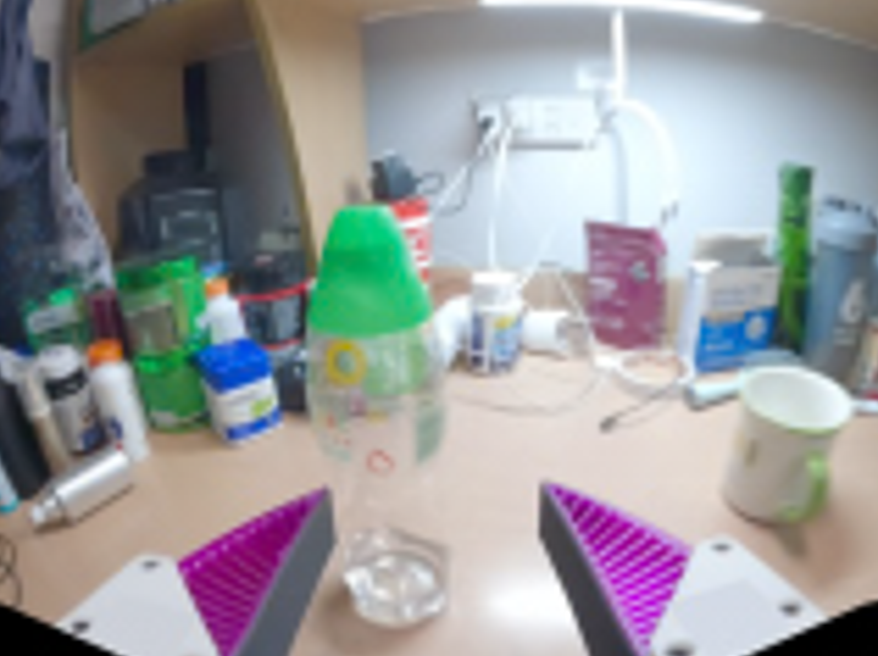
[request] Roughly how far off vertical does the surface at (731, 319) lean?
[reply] 1°
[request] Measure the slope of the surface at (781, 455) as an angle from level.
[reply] 87°
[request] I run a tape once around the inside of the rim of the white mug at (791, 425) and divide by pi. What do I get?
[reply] 3.5 inches
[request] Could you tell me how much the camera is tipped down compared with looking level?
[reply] 21°
